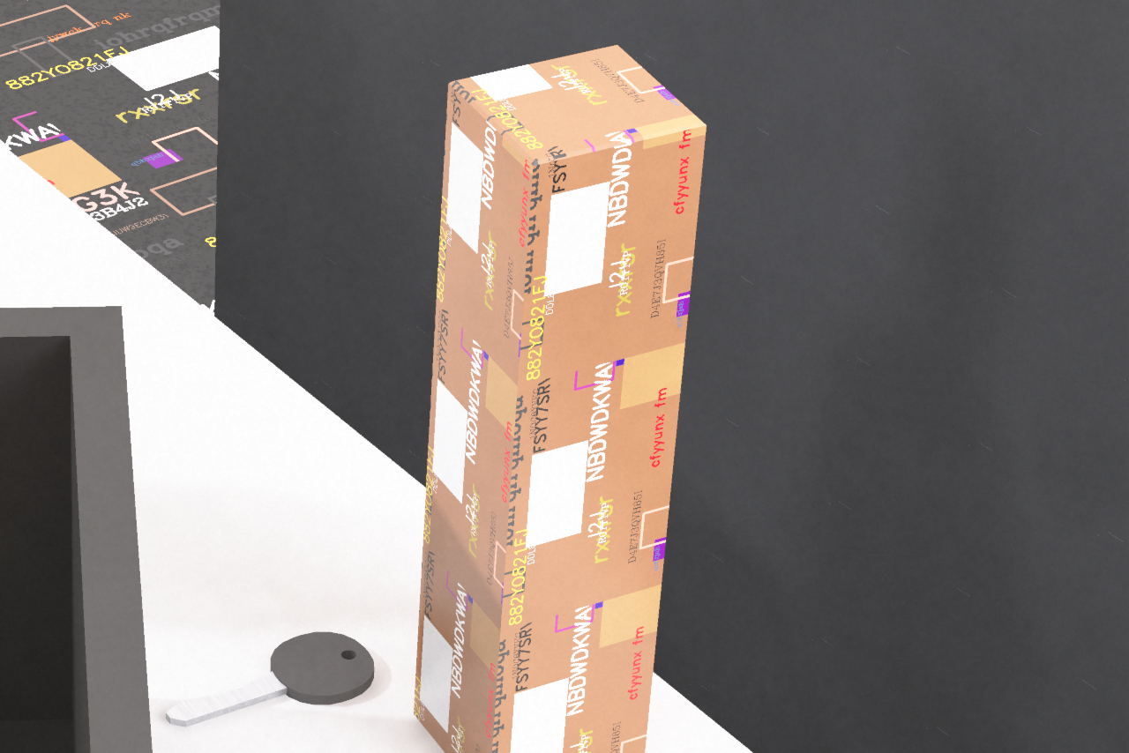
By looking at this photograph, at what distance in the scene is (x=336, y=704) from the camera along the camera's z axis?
102.0 cm

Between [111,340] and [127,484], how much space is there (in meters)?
0.059

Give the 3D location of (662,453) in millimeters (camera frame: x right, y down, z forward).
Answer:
(24, 19, 954)

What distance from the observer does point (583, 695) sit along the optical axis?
3.232 feet

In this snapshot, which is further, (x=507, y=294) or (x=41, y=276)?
(x=41, y=276)

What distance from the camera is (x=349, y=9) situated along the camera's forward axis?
5.375 feet

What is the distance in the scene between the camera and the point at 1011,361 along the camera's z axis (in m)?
1.372

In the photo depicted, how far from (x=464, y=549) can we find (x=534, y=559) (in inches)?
0.90

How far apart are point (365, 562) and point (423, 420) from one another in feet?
2.043

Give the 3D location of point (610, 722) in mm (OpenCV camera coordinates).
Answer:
(12, 87, 996)

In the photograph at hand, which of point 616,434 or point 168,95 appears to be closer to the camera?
point 616,434

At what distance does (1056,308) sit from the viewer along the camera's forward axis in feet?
4.410

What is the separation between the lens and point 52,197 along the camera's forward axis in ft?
3.994

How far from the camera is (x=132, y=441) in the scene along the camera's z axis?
111.2 centimetres

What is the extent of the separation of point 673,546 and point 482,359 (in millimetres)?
648

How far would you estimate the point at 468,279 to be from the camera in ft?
3.044

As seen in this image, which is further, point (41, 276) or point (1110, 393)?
point (1110, 393)

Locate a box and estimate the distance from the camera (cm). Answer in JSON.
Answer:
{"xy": [554, 404], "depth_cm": 92.7}
